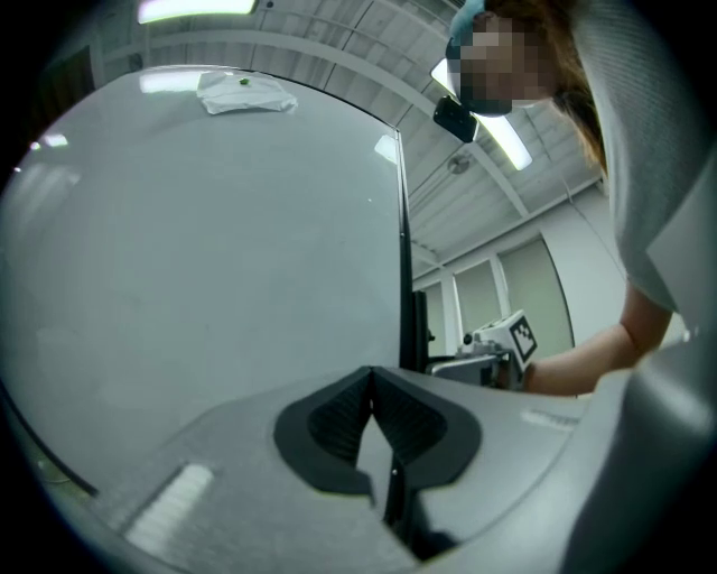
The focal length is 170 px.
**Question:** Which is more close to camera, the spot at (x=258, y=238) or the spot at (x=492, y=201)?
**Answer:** The spot at (x=258, y=238).

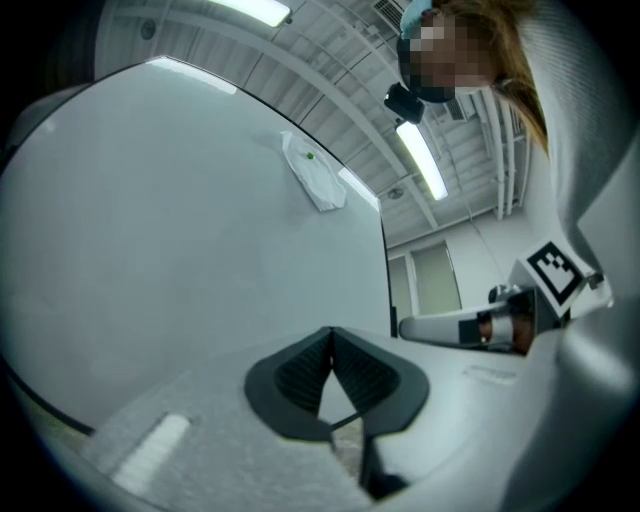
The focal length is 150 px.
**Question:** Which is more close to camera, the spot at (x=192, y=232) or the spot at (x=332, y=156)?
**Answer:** The spot at (x=192, y=232).

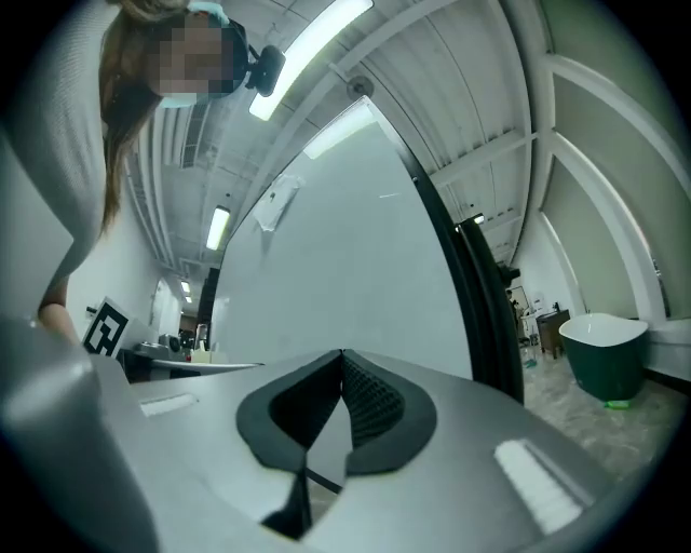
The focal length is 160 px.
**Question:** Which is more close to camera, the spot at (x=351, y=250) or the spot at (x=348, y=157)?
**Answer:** The spot at (x=351, y=250).

